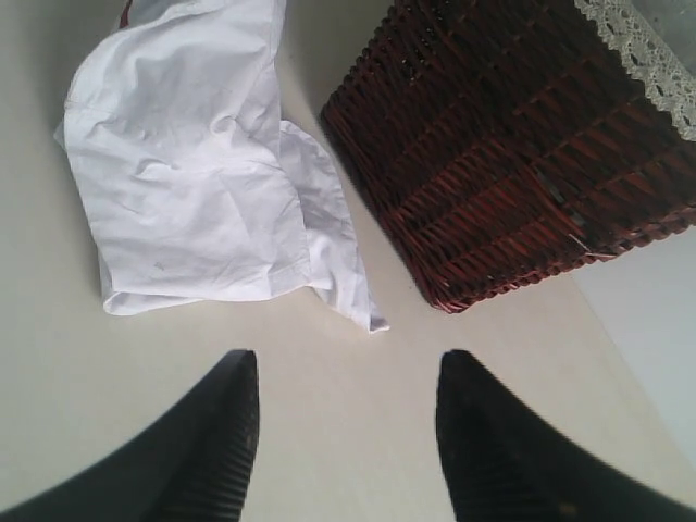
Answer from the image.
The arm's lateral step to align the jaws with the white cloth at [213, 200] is 5 inches to the left.
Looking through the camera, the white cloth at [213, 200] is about 21 inches away.
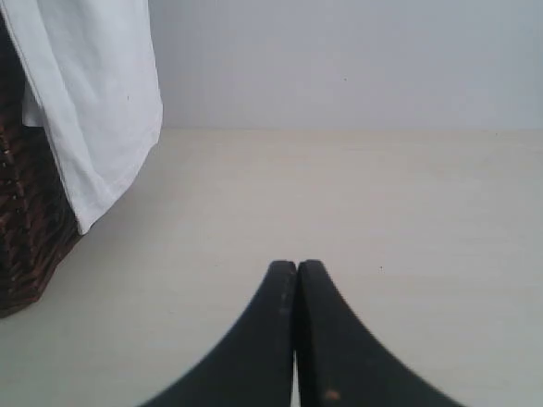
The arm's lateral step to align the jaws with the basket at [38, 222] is 8 inches to the left.
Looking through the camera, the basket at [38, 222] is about 15 inches away.
